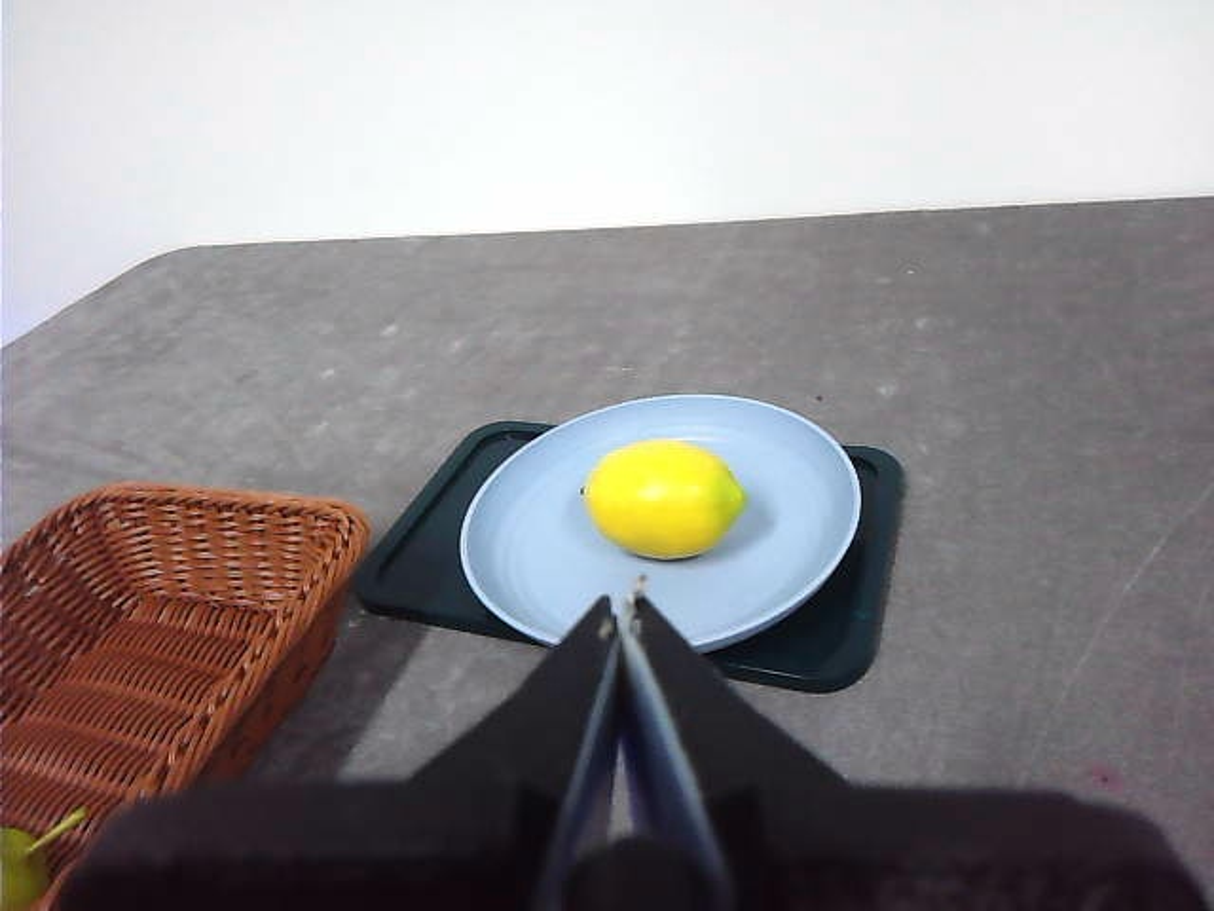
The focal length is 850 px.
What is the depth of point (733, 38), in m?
0.68
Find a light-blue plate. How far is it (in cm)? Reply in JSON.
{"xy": [797, 477], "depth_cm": 44.2}
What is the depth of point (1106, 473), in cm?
42.8
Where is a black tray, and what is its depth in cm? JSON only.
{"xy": [845, 634], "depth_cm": 36.9}
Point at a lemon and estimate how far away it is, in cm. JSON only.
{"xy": [662, 496], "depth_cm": 38.5}
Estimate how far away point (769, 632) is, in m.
0.38
